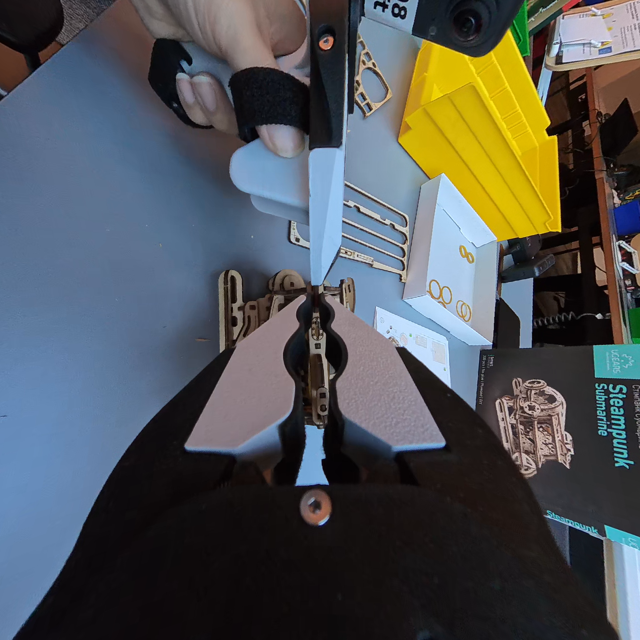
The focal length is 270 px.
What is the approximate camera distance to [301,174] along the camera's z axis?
0.440 feet

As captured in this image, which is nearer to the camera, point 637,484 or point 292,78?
point 292,78

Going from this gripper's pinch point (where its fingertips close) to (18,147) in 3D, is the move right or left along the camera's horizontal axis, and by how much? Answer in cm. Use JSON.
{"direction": "left", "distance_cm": 16.3}

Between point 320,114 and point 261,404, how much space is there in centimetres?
12.1

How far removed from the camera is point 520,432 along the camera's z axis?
0.346 metres

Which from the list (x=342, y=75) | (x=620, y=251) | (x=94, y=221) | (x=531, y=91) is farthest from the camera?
(x=620, y=251)

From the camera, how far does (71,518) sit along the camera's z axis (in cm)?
14.1

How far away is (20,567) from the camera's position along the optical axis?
13.0 centimetres

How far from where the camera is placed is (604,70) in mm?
4807

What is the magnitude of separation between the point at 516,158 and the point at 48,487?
518 mm

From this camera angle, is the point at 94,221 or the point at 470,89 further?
the point at 470,89

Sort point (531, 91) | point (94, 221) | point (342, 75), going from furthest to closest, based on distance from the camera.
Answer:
point (531, 91)
point (94, 221)
point (342, 75)

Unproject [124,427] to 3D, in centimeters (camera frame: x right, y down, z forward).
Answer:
(-11.6, 6.4, 15.9)

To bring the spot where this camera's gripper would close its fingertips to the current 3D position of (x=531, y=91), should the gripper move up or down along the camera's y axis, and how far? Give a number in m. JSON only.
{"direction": "up", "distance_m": 0.352}

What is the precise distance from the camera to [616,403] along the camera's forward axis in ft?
0.952

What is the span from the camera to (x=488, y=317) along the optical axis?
1.338 ft

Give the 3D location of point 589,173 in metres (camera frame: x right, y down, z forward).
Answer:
(1.744, -0.946, 1.738)

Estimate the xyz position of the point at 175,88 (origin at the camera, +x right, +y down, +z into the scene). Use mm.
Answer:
(-80, -128, 148)

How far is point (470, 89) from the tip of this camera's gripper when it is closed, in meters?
0.308

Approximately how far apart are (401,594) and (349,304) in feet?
0.453

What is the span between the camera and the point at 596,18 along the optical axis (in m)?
0.720

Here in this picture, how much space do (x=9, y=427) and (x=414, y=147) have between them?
18.21 inches

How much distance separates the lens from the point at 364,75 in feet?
1.102

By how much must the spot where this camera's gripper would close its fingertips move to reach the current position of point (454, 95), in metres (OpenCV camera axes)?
(0.147, -0.231, 0.139)

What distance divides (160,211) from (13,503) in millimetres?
177

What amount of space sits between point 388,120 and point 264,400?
417mm
